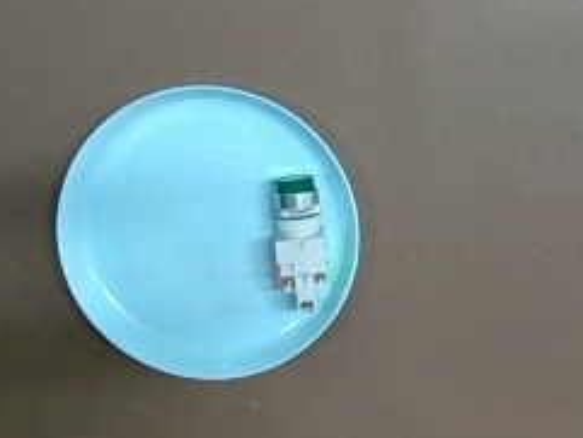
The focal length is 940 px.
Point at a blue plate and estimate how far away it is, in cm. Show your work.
Pixel: (165, 226)
Edge pixels: (101, 125), (315, 339)
Size in pixels = √((315 − 101)² + (339 − 125)²) = 303 px
Real size ≈ 18.5 cm
Distance = focal length × real size / size in pixels = 940 × 18.5 / 303 = 57.4 cm
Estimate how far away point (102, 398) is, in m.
0.608
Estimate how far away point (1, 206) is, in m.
0.583
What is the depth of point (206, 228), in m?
0.583
